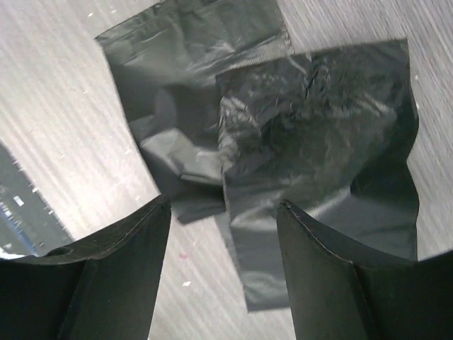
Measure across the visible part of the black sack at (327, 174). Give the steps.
Physical span ≈ 14.8 cm
Endpoints: (224, 189), (405, 163)
Span in pixels = √((405 - 224)² + (189 - 163)²) = 183 px
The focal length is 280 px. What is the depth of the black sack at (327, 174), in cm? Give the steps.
Depth = focal length · physical span / span in pixels = 280 · 14.8 / 183 = 22.6 cm
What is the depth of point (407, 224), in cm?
23.2
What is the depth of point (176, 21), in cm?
23.4
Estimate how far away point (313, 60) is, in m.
0.216
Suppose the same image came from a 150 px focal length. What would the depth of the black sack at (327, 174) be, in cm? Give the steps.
Depth = focal length · physical span / span in pixels = 150 · 14.8 / 183 = 12.1 cm
